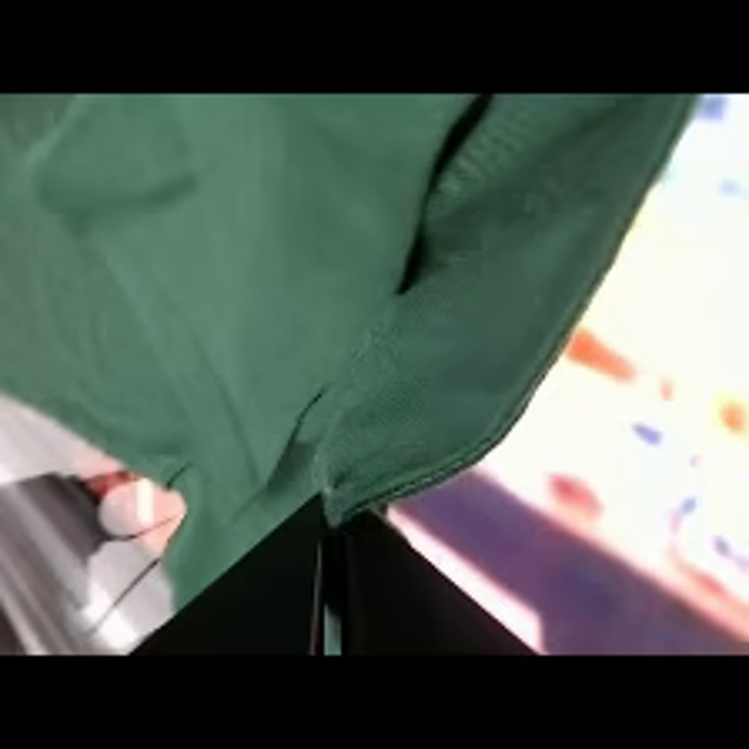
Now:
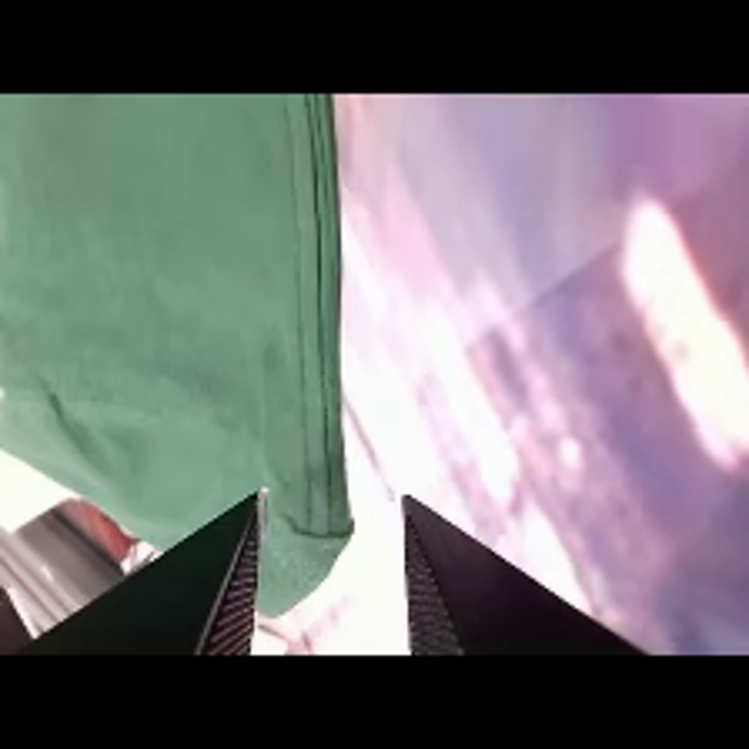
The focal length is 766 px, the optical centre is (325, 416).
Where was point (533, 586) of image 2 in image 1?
on the gripper
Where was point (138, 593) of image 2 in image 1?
on the gripper
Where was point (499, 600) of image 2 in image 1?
on the gripper
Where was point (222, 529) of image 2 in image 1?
on the gripper
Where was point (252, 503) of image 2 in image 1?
on the gripper
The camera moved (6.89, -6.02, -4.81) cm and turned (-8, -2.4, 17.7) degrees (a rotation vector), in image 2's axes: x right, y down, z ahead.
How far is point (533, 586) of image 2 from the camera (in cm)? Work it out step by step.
In image 1: it moves with the camera, so can't triangulate
Depth by eye ≈ 14.4 cm
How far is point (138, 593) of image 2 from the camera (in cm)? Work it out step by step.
In image 1: it moves with the camera, so can't triangulate
Depth by eye ≈ 13.9 cm
